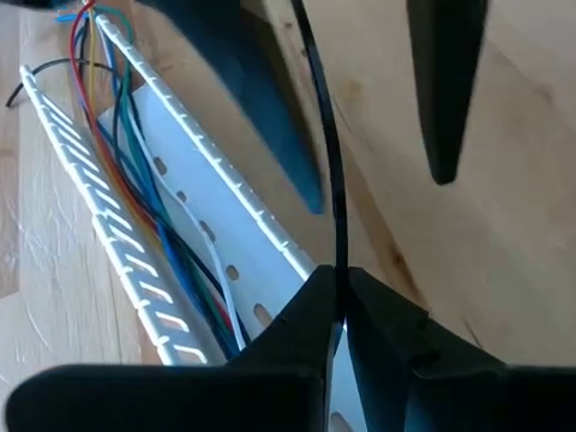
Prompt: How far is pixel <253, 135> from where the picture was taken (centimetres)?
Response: In camera coordinates, pixel <253, 135> has a depth of 19.5 centimetres.

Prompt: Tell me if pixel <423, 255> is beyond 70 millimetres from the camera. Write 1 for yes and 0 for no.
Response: 1

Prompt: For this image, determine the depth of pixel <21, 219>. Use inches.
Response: In camera coordinates, pixel <21, 219> has a depth of 8.1 inches.

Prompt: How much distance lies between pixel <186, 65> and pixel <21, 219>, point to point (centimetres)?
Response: As the crow flies, pixel <186, 65> to pixel <21, 219> is 12.2 centimetres.

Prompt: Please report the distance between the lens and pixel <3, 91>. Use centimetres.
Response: Pixel <3, 91> sits 25.4 centimetres from the camera.

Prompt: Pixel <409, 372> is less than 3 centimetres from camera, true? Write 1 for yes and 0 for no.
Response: 0

